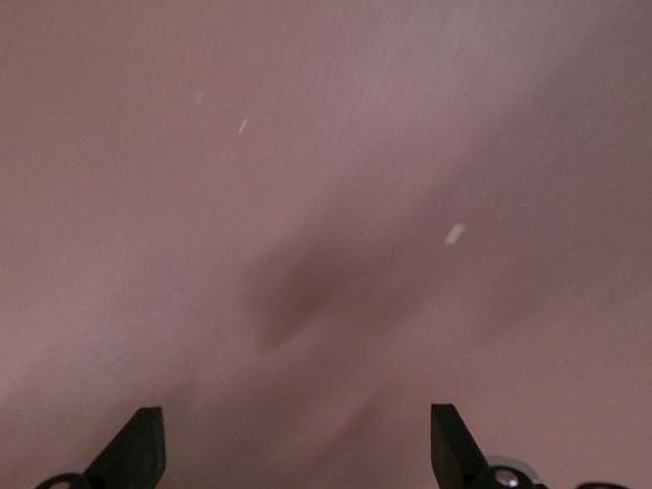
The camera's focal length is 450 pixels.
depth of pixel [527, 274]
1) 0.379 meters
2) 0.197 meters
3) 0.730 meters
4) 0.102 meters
2

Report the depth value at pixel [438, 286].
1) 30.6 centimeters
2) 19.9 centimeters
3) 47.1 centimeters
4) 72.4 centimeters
2

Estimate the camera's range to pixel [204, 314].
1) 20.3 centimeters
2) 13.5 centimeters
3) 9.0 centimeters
1

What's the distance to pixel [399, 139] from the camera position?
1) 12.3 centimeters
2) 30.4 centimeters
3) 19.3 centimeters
3

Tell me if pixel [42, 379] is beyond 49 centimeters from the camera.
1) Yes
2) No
2

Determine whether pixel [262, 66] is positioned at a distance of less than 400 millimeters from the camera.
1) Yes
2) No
1

